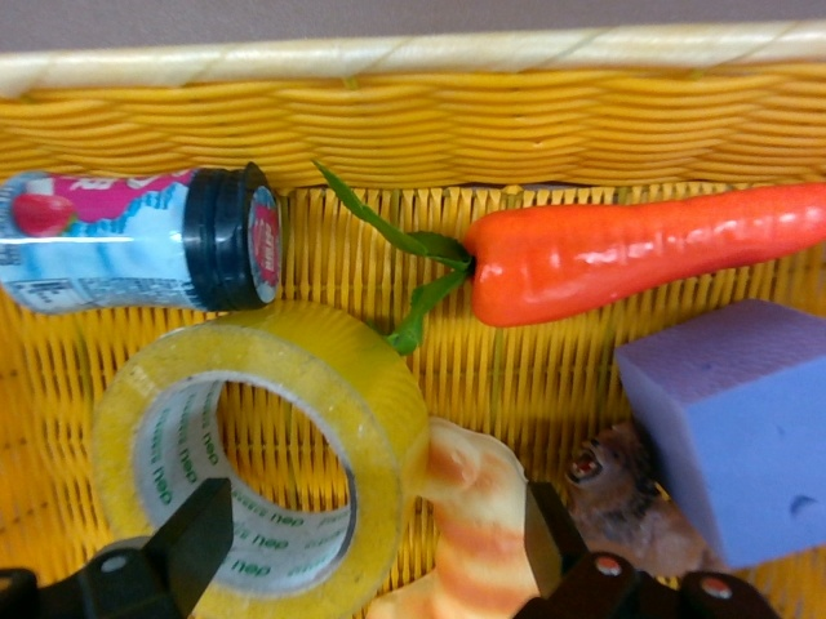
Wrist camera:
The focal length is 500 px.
Q1. The gripper must shift which way to line up with the croissant @ (476, 515), left or right?
A1. Right, that's it.

Q2. Give the sideways, vertical and forward/back distances from the fingertips to the purple block @ (736, 414). Measure in cm.
A2. Roughly 10.9 centimeters to the right, 2.9 centimeters up and 1.0 centimeters back.

Q3. Would the small brown toy @ (621, 497) remain out ahead of the end effector after it moves 1.1 centimeters forward? Reply YES or NO.
A3. YES

Q4. Please find the distance between the tape @ (257, 440) and the gripper's fingertips. Measure in cm.
A4. Something like 7.8 centimeters.

Q5. hand lined up w/ the small brown toy @ (621, 497) to within 4 centimeters? Reply YES or NO.
A5. NO

Q6. Along the line the hand is pointing, how far ahead of the fingertips does the croissant @ (476, 515) lie in cm?
A6. 2.1 centimeters more.

